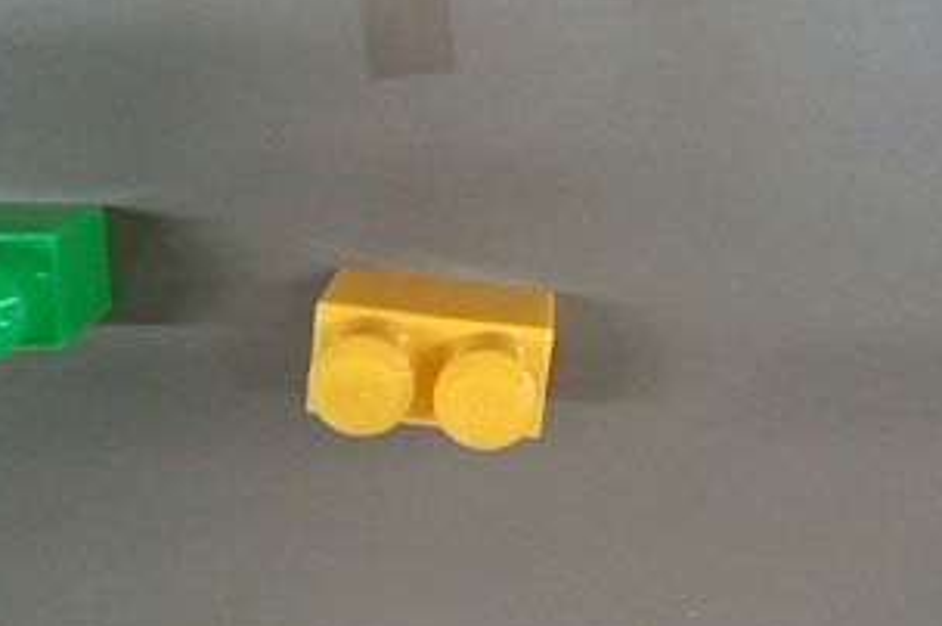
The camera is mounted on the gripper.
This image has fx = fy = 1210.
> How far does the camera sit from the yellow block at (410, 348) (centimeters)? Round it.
31 cm.
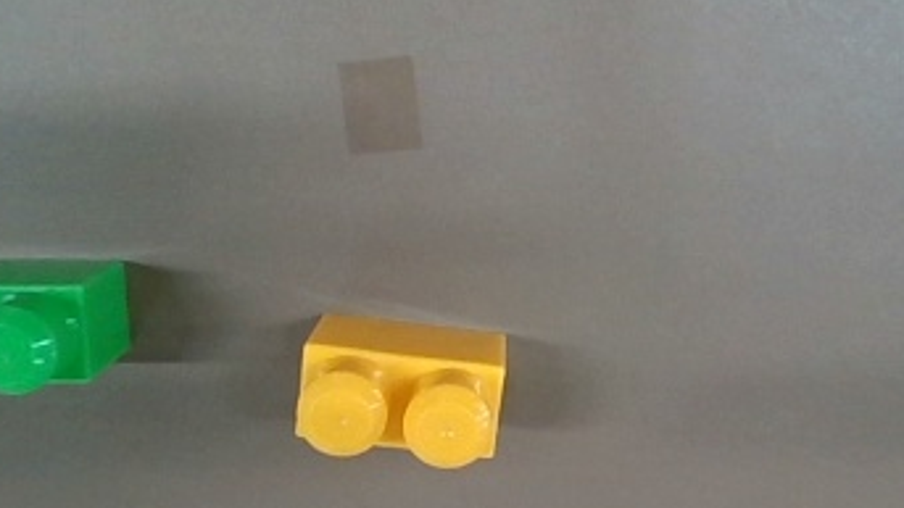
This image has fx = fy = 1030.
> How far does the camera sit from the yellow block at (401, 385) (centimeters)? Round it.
31 cm.
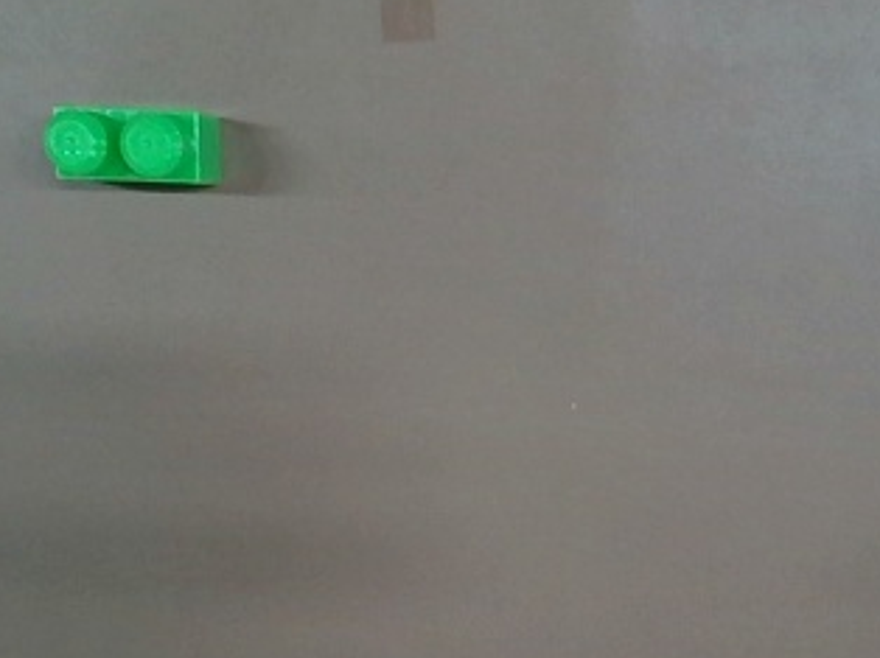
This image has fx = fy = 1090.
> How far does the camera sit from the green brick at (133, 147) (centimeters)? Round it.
45 cm.
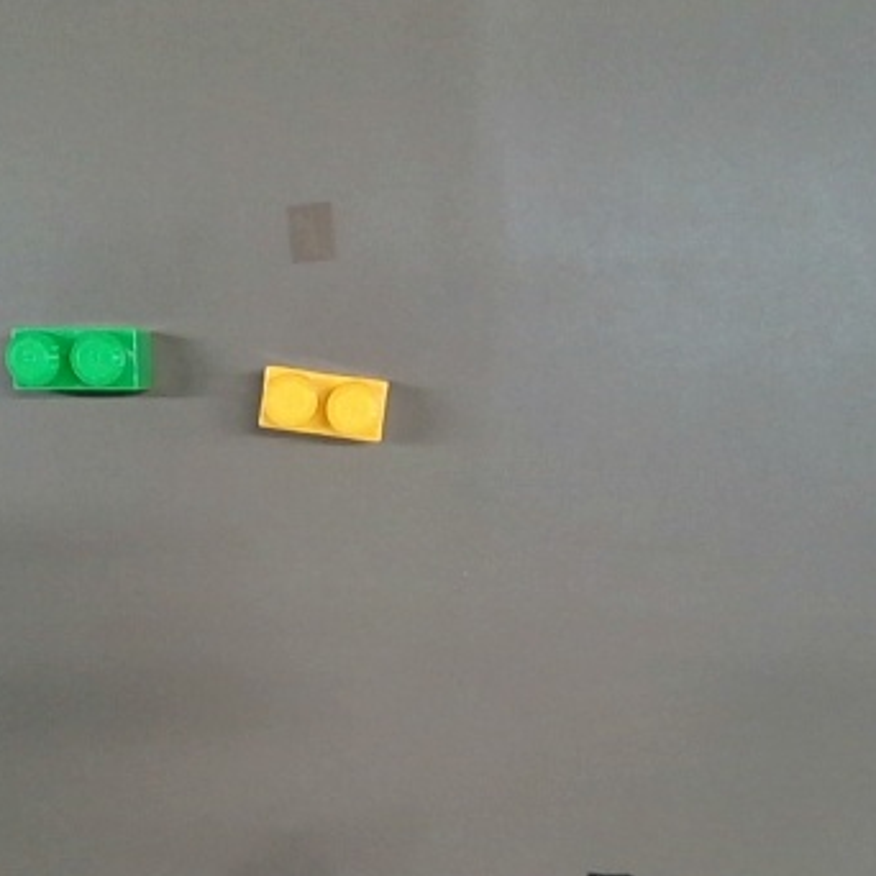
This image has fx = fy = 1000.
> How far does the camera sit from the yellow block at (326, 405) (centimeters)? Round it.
49 cm.
